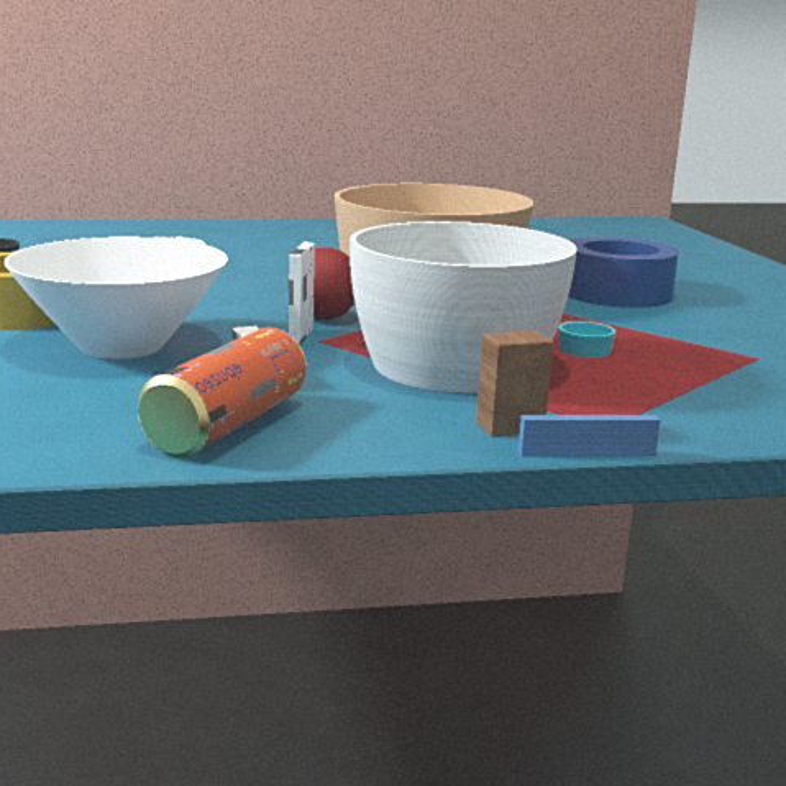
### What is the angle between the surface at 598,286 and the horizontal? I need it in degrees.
90°

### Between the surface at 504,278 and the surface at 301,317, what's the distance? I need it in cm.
20.9 centimeters

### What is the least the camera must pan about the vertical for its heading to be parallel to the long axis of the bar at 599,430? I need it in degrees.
83°

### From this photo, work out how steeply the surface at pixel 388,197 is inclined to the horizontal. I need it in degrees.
83°

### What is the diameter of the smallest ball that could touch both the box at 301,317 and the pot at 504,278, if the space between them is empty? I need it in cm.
4.9 centimeters

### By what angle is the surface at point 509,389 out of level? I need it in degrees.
90°

